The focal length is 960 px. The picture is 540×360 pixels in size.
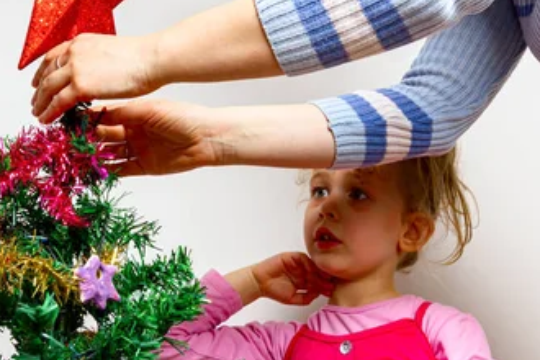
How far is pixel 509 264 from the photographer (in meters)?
1.45

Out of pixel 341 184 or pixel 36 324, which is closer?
pixel 36 324

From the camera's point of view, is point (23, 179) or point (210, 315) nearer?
point (23, 179)

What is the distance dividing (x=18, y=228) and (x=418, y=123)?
1.47ft

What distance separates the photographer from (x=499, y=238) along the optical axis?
4.80ft

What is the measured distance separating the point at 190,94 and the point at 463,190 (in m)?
0.44

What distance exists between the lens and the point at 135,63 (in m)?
0.76

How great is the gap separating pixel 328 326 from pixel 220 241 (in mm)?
247

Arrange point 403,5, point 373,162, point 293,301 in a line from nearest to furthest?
point 403,5, point 373,162, point 293,301

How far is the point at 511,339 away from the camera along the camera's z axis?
56.2 inches

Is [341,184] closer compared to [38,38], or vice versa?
[38,38]

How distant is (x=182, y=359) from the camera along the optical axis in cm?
111

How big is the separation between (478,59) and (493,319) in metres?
0.51

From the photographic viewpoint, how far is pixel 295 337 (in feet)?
3.93

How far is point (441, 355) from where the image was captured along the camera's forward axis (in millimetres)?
1141

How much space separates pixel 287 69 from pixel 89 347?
0.91ft

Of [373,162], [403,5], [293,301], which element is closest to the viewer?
[403,5]

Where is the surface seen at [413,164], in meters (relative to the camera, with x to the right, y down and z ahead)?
(0.19, -0.02, 1.26)

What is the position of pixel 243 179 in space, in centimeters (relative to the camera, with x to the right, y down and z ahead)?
(-4, 0, 140)

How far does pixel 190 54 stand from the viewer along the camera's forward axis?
749 millimetres

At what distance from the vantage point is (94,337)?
2.59 feet

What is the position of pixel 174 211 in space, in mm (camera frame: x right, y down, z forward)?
(-137, 45, 1363)

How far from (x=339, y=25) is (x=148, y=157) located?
317 mm
